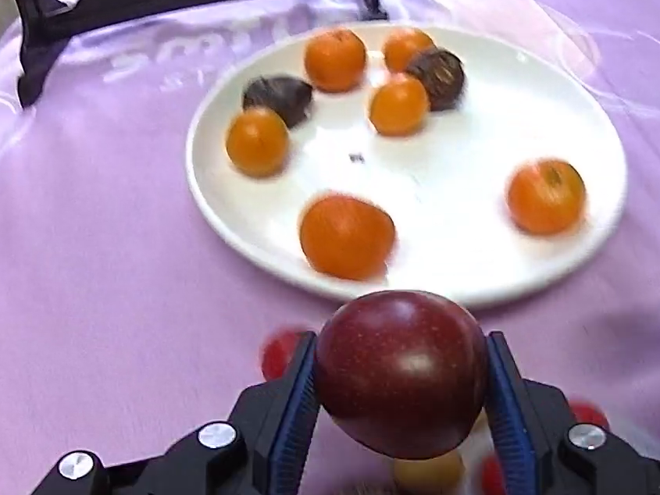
<question>Which one is more distant from the lens: the white plate or the dark red plum?</question>
<answer>the white plate</answer>
<question>The dark red plum width, in inches?</question>
<answer>1.4 in</answer>
